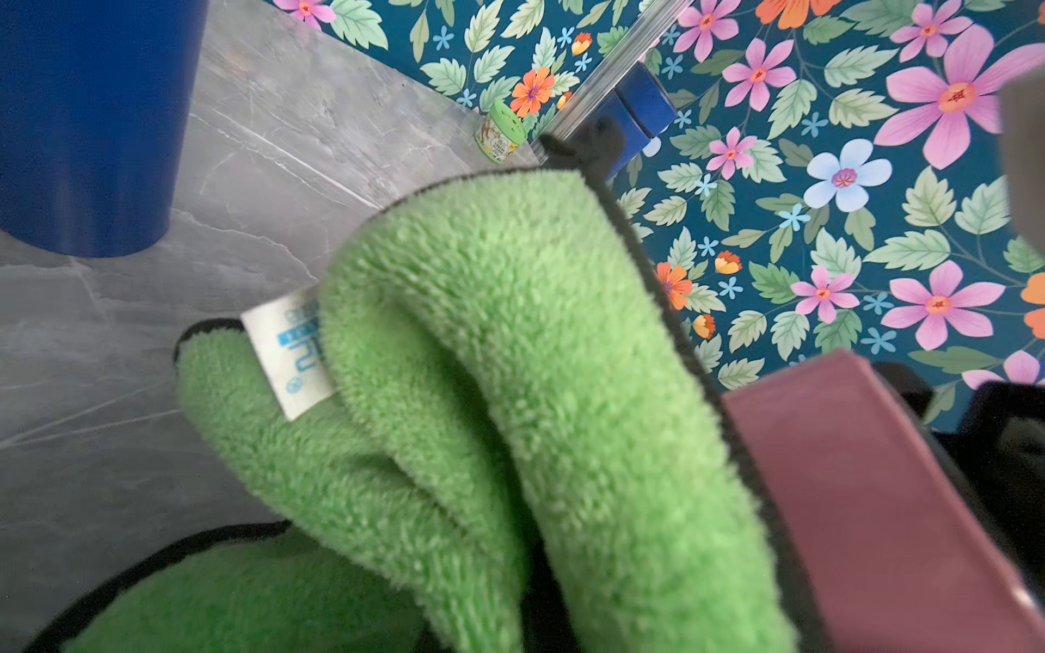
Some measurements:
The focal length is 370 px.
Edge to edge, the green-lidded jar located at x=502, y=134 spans 0.07 metres.
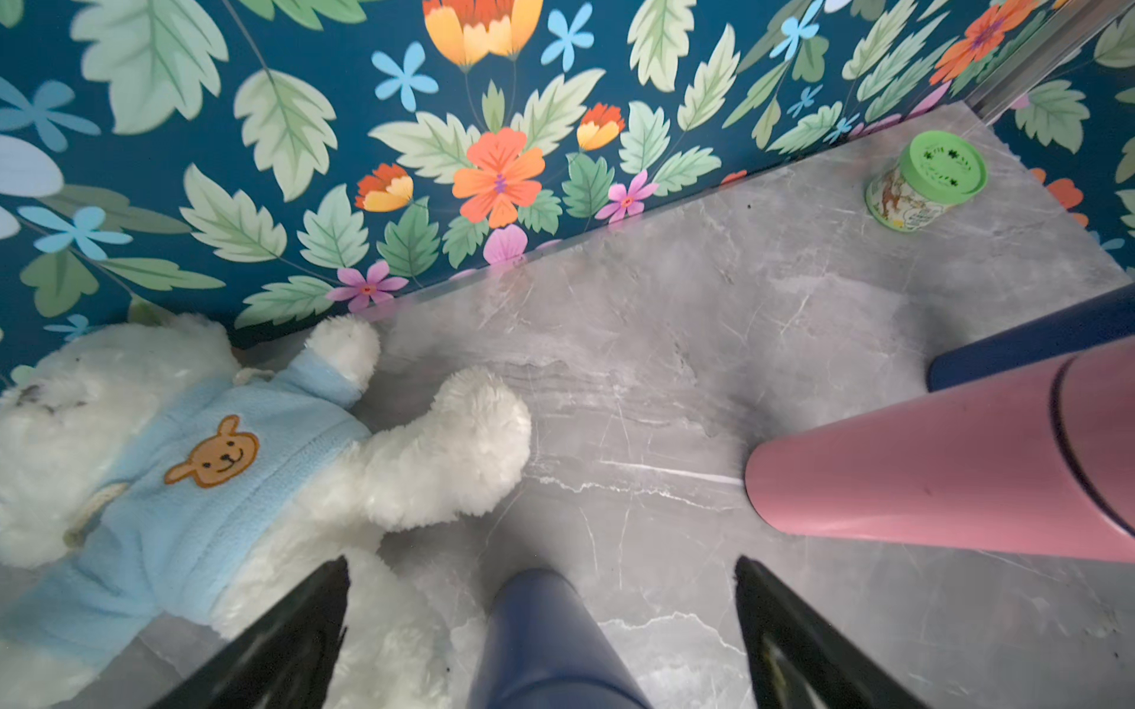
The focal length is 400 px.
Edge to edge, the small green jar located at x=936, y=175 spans 0.06 metres.
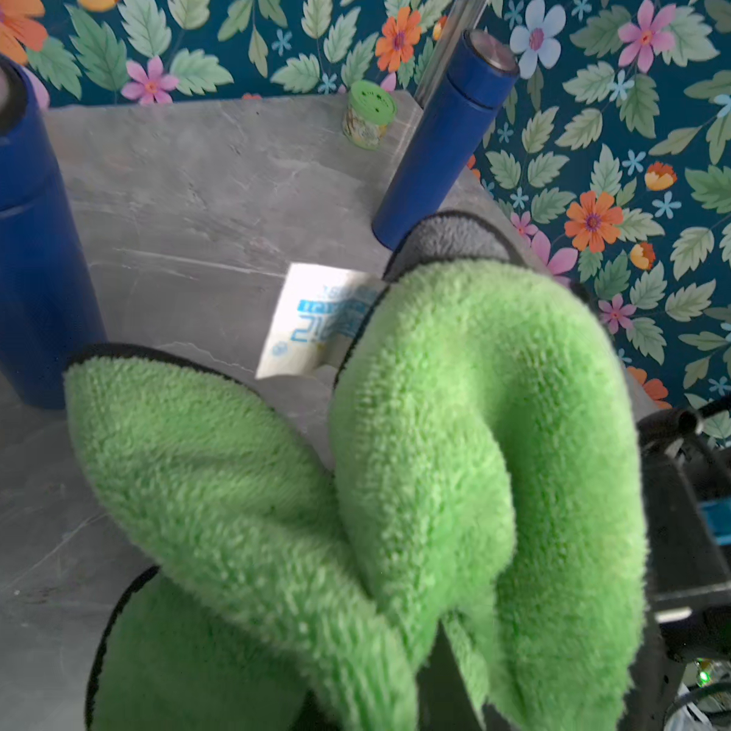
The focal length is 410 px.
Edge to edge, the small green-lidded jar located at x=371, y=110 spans 0.07 metres.
